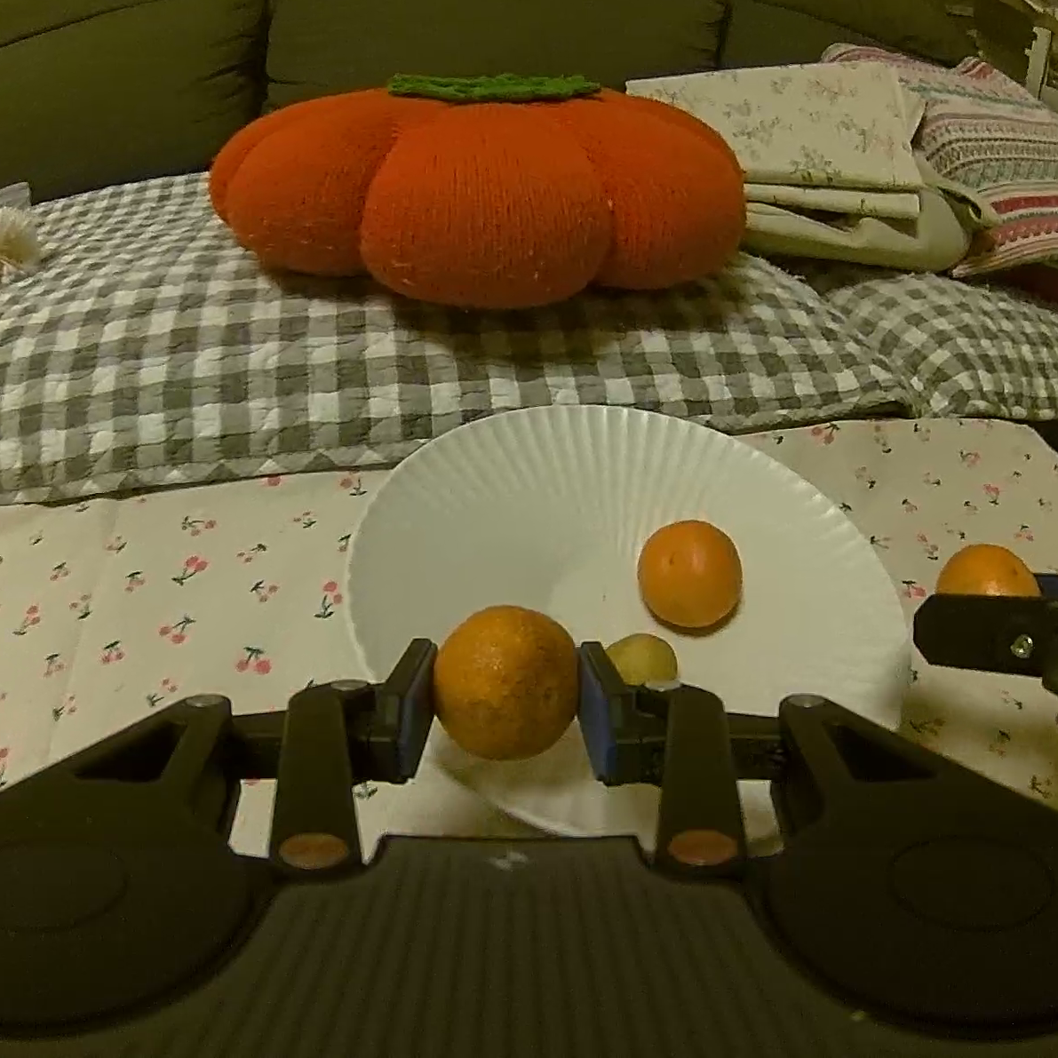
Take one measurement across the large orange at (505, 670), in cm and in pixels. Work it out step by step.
Actual span ≈ 3.4 cm
Edges: (505, 606), (505, 759)
Span in the image = 759 − 606 = 153 px
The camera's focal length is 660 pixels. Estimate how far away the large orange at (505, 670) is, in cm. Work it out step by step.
Distance from the camera = focal length × actual span / span in the image = 660 × 3.4 / 153 = 14.7 cm
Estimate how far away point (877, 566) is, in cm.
25.0
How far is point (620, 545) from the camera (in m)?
0.292
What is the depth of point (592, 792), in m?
0.178
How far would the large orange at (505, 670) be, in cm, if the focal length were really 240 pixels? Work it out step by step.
Distance from the camera = focal length × actual span / span in the image = 240 × 3.4 / 153 = 5.3 cm
